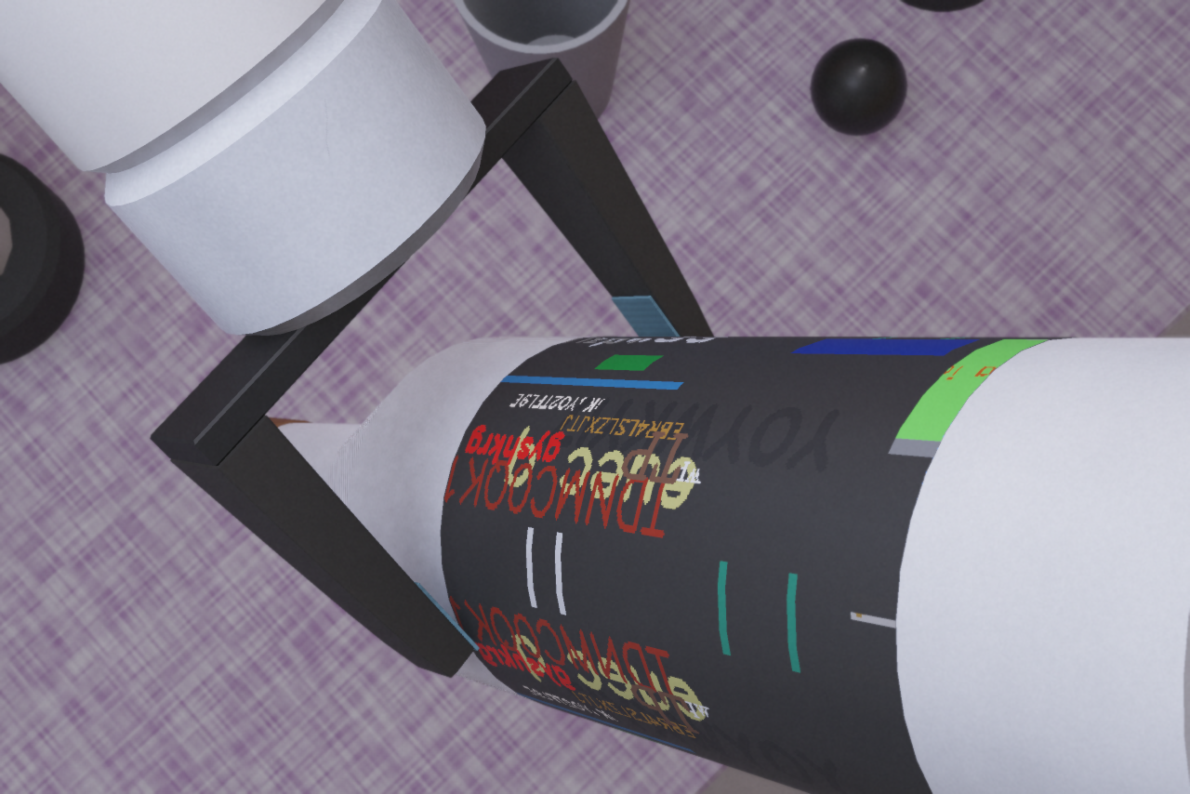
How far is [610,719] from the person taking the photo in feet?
0.86

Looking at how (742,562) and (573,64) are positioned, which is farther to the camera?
(573,64)

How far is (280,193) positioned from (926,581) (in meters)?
0.11

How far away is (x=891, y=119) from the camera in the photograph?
0.61 metres

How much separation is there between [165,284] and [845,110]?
29.2 cm

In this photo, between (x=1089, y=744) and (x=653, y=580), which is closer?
(x=1089, y=744)

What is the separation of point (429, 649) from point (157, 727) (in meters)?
0.35

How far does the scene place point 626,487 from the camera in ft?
0.78

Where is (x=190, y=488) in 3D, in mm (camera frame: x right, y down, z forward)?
(-166, 38, 604)

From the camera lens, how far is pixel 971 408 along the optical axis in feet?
0.65

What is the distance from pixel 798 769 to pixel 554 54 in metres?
0.36

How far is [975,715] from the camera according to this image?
0.18 meters

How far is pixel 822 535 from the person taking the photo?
0.669 ft

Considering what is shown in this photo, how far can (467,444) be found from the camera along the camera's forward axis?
0.28m

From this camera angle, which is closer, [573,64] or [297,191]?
[297,191]

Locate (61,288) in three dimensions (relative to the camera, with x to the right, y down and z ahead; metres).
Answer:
(-0.218, -0.044, 0.603)

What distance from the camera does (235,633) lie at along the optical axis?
23.27 inches
